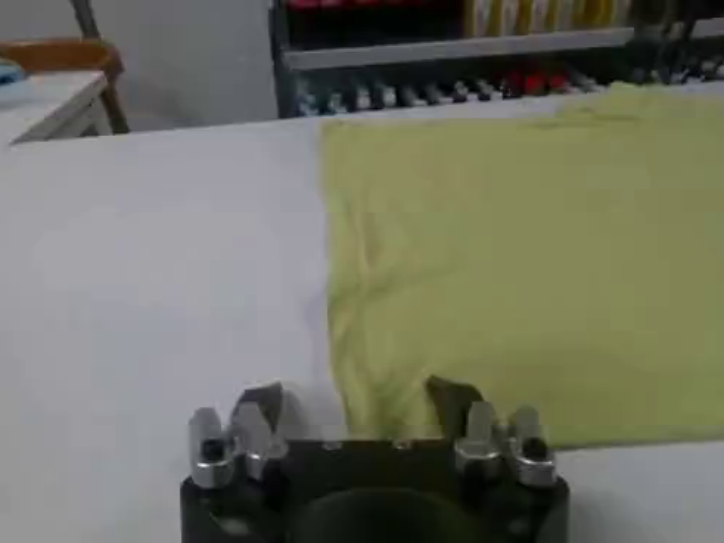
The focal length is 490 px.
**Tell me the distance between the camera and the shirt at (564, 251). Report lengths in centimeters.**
Looking through the camera, the shirt at (564, 251) is about 33.2 centimeters away.

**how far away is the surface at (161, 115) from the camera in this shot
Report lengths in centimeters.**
From the lens, the surface at (161, 115) is about 178.1 centimeters away.

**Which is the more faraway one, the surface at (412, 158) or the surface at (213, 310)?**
Between the surface at (412, 158) and the surface at (213, 310), the one lying at greater depth is the surface at (412, 158).

